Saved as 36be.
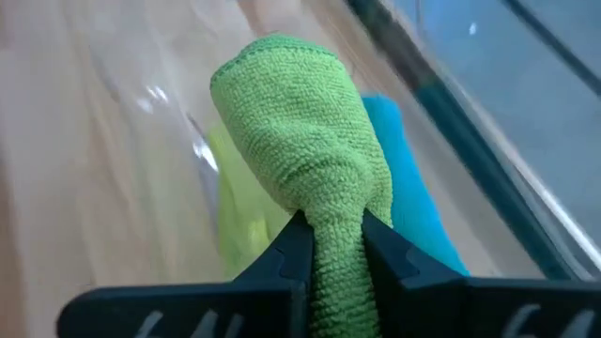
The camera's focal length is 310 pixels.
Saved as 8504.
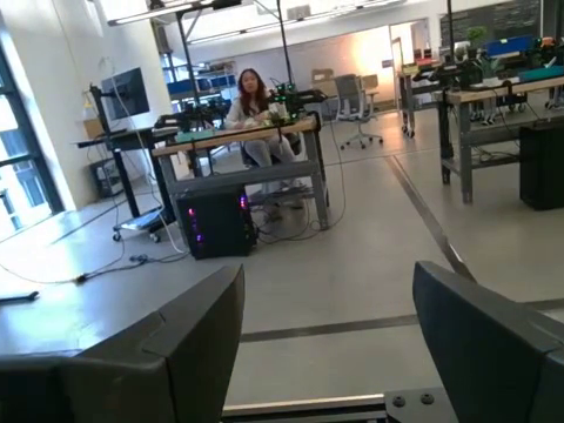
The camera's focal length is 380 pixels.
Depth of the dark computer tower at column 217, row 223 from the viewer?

About 2754 mm.

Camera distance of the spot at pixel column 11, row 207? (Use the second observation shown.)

I'd say 4317 mm.

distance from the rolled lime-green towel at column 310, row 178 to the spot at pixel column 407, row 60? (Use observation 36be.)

Approximately 224 mm.

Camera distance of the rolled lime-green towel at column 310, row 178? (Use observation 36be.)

Depth: 94 mm.

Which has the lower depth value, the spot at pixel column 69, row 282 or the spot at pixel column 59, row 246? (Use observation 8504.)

Looks like the spot at pixel column 69, row 282.

